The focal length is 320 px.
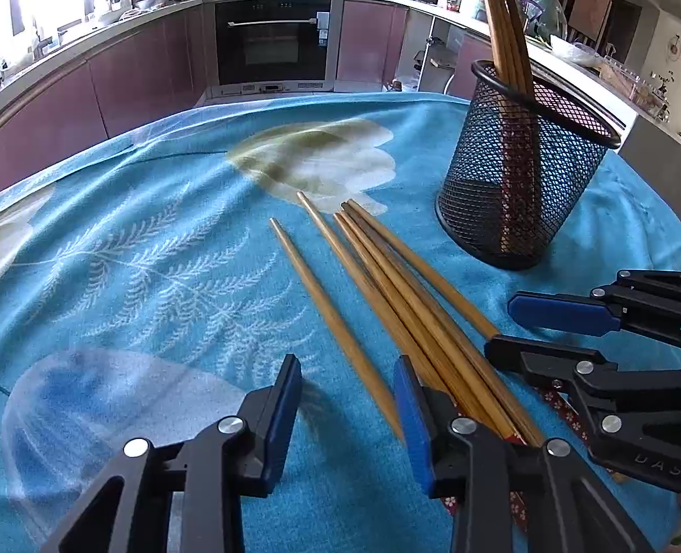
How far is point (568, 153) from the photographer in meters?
0.111

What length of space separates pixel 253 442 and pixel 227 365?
0.059 meters

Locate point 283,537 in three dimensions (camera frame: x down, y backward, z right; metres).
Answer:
(0.092, -0.086, -0.021)

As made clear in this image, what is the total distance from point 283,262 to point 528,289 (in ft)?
0.450

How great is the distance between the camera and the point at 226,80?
1884 mm

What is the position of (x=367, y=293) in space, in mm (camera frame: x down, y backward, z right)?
(8, -153, 13)

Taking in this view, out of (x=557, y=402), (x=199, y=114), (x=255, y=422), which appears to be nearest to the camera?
(x=255, y=422)

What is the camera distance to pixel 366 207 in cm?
19.3

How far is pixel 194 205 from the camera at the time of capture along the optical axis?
0.180 m

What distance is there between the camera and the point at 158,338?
12.7 cm

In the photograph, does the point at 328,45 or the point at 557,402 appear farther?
the point at 328,45

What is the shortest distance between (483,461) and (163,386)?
0.393 feet

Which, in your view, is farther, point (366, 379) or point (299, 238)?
point (299, 238)

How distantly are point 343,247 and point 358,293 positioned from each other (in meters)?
0.029

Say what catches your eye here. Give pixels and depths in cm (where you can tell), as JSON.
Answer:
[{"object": "table run purple kitchen cabinets", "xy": [133, 75], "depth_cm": 85.9}, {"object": "oven", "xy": [272, 39], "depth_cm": 169.2}, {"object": "black mesh holder", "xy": [517, 196]}, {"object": "blue cloth", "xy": [133, 259], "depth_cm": 15.3}]

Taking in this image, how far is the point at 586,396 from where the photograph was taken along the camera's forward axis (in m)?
0.085

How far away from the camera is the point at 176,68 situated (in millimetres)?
1297

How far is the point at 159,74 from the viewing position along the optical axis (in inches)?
42.99
